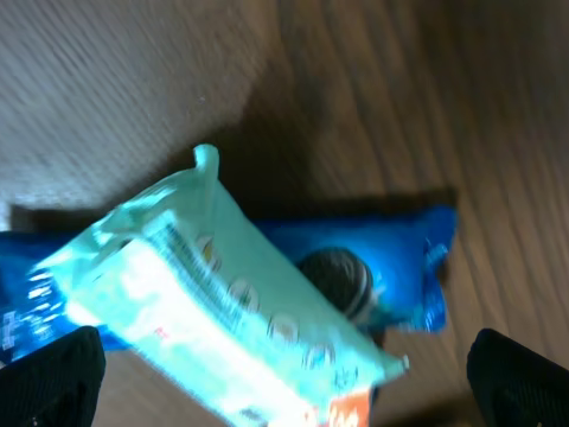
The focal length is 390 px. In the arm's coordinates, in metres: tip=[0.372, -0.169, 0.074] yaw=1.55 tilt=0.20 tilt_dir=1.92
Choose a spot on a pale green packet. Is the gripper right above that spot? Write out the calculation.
Pale green packet: at (171, 272)
Where the gripper would land: (260, 275)
Gap right in the picture ≈ -0.027 m
Gap up in the picture ≈ 0.008 m
Picture right, in the arm's axes = (cos(yaw), sin(yaw)) = (cos(1.55), sin(1.55)) = (0.021, 1.000)
Picture up, in the arm's axes = (-sin(yaw), cos(yaw)) = (-1.000, 0.021)
Move = gap right × picture right + gap up × picture up = -0.027 × (0.021, 1.000) + 0.008 × (-1.000, 0.021) = (-0.009, -0.027) m
Target = tip + move = (0.372, -0.169) + (-0.009, -0.027) = (0.363, -0.196) m
Distance to move = √((-0.009)² + (-0.027)²) = 0.028 m
Lined up (within 0.02 m)? 0.028 ≥ 0.02, so no
